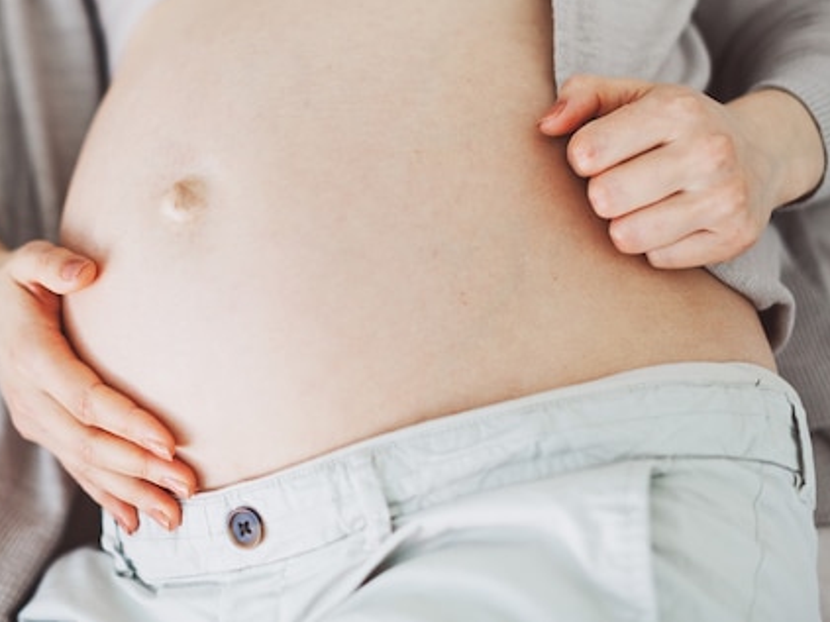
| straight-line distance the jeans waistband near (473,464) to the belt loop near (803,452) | 0.176 metres |
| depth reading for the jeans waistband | 0.731 metres |
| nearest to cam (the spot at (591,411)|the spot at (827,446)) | the spot at (591,411) |
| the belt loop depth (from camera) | 0.761 metres |
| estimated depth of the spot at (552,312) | 0.759 metres |
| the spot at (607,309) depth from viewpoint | 0.764 metres |
